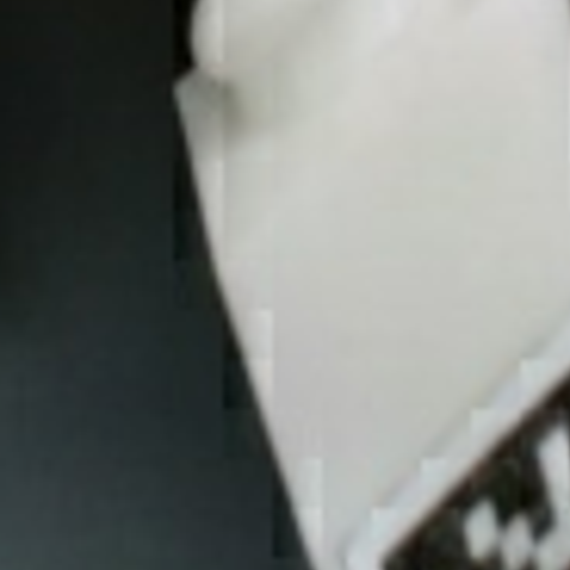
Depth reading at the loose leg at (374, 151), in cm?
8.0 centimeters.
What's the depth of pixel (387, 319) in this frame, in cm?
8.3 centimeters.
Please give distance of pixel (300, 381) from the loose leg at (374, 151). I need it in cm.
1.2 centimeters.
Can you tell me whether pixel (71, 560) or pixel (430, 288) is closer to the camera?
Pixel (430, 288).
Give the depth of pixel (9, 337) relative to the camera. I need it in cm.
10.4 centimeters.
